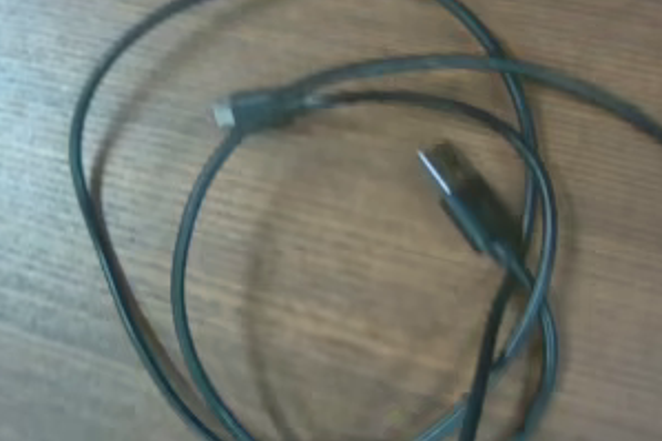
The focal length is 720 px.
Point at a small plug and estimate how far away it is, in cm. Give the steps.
Location: (474, 209)
Opposite edges: (434, 146), (510, 261)
Span in the image = sqrt((510 - 434)^2 + (261 - 146)^2) = 138 px
Real span: about 3.6 cm
Depth = focal length * real span / span in the image = 720 * 3.6 / 138 = 18.8 cm
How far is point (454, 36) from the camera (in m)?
0.19
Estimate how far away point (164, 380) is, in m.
0.20
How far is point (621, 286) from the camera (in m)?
0.18
